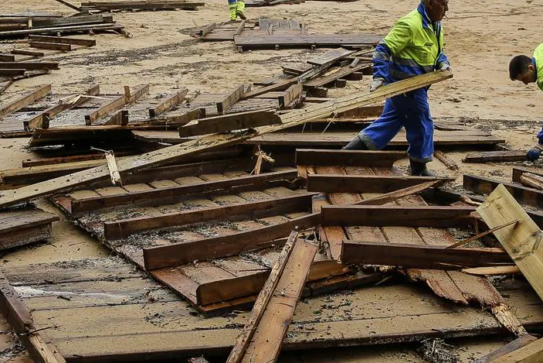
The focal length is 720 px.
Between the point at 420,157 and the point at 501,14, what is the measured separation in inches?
598

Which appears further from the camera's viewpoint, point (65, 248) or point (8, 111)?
point (8, 111)

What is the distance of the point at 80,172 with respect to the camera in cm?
605

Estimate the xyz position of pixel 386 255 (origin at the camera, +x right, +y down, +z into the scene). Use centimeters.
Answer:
(73, 46, 455)

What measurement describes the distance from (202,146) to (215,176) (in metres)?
0.62

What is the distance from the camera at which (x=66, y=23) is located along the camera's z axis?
17.7m

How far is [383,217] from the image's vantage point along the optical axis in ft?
17.5

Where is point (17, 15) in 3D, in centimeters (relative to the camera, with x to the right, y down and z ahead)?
(-672, -439, 1909)

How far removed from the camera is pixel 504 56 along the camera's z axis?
45.5 ft

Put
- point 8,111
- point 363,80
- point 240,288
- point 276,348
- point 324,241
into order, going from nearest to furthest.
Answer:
1. point 276,348
2. point 240,288
3. point 324,241
4. point 8,111
5. point 363,80

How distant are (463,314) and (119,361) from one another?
1.98 m

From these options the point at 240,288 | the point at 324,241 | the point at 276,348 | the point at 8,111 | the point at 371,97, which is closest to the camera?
the point at 276,348

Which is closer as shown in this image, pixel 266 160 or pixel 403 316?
pixel 403 316

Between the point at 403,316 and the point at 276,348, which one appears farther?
the point at 403,316

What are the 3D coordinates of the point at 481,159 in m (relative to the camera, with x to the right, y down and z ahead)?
(2.21, -0.23, 7.58)

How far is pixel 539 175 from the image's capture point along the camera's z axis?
6299 millimetres

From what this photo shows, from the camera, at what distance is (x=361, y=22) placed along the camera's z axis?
62.8ft

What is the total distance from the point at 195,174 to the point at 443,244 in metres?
2.51

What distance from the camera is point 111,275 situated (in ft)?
15.0

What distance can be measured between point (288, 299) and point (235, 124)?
2518 millimetres

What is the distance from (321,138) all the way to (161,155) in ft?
6.66

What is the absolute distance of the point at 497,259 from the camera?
4.74 m

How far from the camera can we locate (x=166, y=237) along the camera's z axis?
5292 mm
